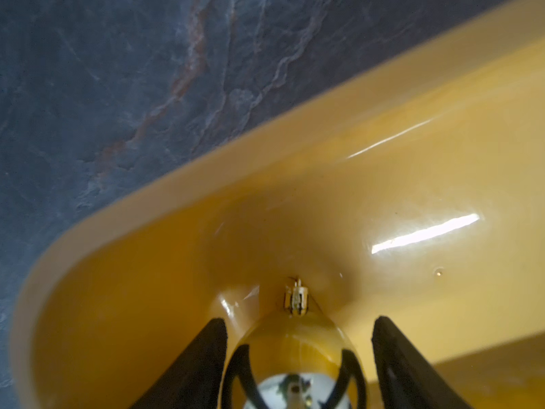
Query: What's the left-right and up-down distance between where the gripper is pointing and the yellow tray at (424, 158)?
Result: Right: 55 mm and up: 59 mm
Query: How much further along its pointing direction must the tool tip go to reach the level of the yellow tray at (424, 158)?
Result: 32 mm
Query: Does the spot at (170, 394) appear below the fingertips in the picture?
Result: Yes
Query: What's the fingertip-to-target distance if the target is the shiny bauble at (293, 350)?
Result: 24 mm
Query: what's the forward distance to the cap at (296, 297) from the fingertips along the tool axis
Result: 17 mm
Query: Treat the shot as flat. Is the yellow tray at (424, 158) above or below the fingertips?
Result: Above
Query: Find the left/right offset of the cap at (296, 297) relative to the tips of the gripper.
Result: Right: 1 mm
